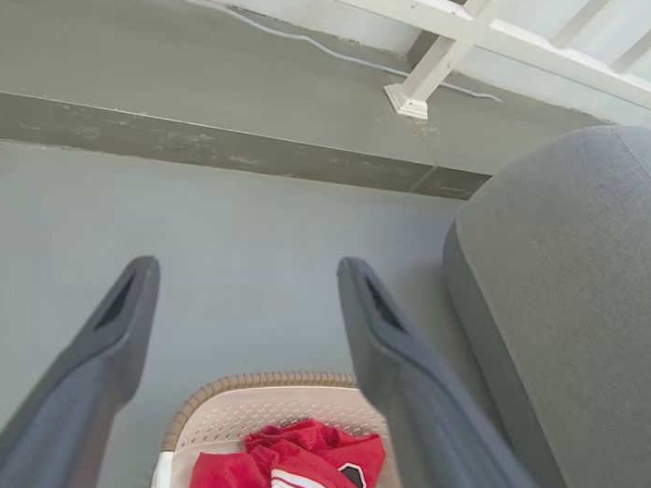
Distance of the spot at pixel (x=48, y=17) from the lens (metres)? 0.55 metres
Is the distance from the camera to the spot at pixel (x=591, y=409) smaller than the distance from the camera to the spot at pixel (x=437, y=237)? Answer yes or no. yes
what's the real distance the spot at pixel (x=591, y=409) to the spot at pixel (x=101, y=242)
Measure in metres. 0.55 metres
Tell me the distance from the viewpoint to the spot at pixel (x=101, y=242). Measure in metres. 0.49 metres
Quick one: depth of the spot at pixel (x=416, y=238) (metres)? 0.79 metres
The spot at pixel (x=232, y=477) further away than the spot at pixel (x=521, y=389)? Answer yes or no. no
Please compute the straight-line distance between the spot at pixel (x=521, y=389) and the spot at pixel (x=416, y=238). Measure in metres. 0.29 metres
